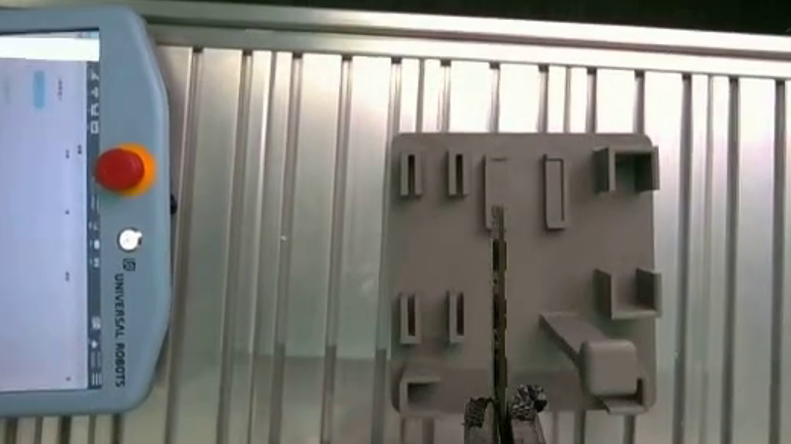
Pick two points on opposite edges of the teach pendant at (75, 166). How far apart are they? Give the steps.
Physical size ≈ 29.1 cm
Opposite edges: (75, 8), (75, 412)
Size in pixels = 412 - 8 = 404 px
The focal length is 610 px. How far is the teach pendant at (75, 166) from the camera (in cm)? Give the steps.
Depth = focal length * physical size / size in pixels = 610 * 29.1 / 404 = 43.9 cm
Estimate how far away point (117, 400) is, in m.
0.421
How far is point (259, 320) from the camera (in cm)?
46.8
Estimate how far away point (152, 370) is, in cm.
42.7
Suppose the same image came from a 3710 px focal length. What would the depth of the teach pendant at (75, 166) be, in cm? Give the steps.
Depth = focal length * physical size / size in pixels = 3710 * 29.1 / 404 = 267.2 cm
